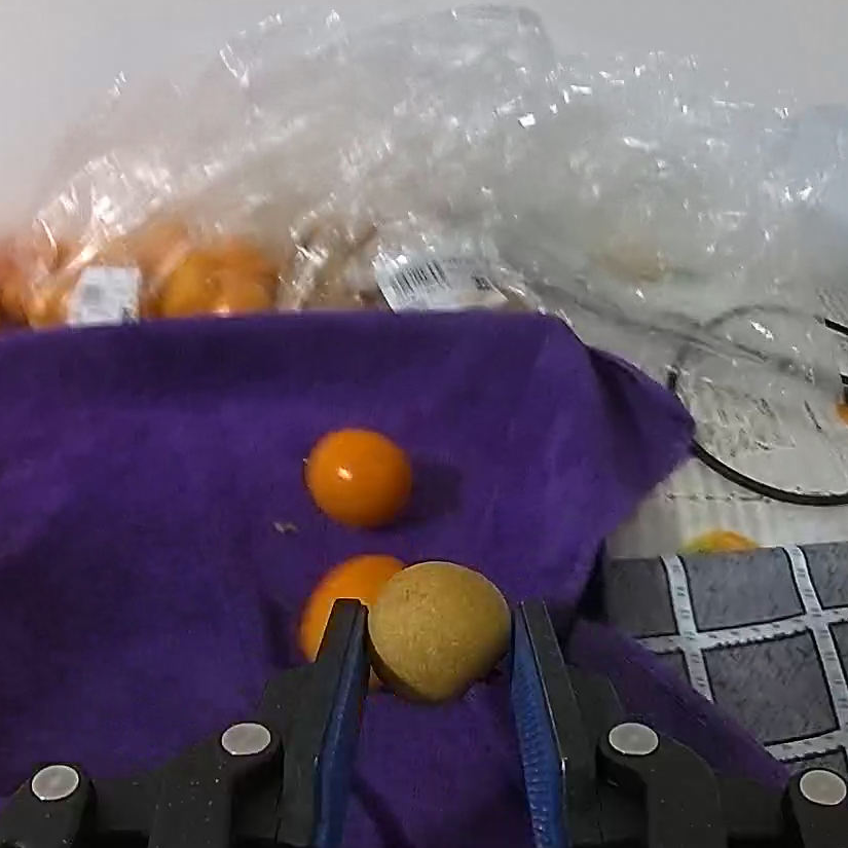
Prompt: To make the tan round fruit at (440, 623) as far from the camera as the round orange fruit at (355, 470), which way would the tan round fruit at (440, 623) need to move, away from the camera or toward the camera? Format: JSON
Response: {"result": "away from the camera"}

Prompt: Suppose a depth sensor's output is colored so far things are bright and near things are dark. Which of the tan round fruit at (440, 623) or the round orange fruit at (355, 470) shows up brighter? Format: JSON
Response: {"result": "the round orange fruit"}

